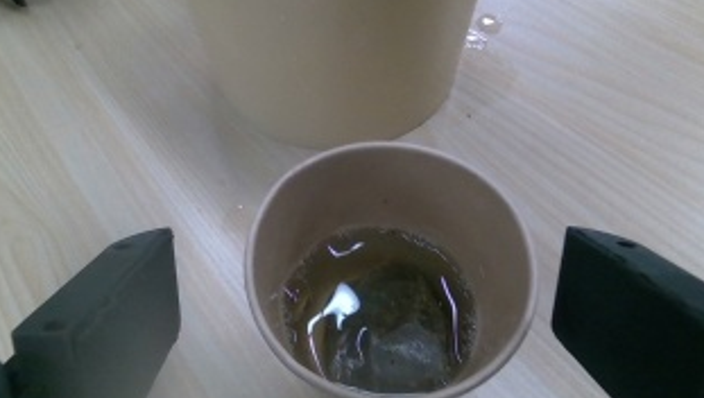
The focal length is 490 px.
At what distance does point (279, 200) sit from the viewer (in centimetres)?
13.8

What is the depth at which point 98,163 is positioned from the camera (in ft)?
0.79

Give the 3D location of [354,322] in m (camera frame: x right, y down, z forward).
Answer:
(0.001, 0.039, 0.155)

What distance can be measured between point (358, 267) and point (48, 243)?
5.91 inches

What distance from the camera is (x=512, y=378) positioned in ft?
0.61

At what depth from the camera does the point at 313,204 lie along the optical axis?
0.15 metres

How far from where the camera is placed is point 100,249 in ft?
0.70

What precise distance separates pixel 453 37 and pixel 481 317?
13.3 centimetres

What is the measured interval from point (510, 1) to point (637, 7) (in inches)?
2.97

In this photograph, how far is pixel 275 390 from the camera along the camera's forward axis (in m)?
0.18

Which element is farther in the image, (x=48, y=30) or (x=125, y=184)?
(x=48, y=30)

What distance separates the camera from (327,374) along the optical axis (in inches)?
5.73

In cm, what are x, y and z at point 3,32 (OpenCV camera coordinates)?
(-21.9, -10.5, 30.0)

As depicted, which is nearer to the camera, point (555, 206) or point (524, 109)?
point (555, 206)

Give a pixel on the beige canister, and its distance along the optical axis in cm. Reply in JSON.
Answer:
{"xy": [331, 30], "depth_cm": 18.8}

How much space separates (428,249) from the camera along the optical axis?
0.17 m

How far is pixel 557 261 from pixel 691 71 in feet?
0.50
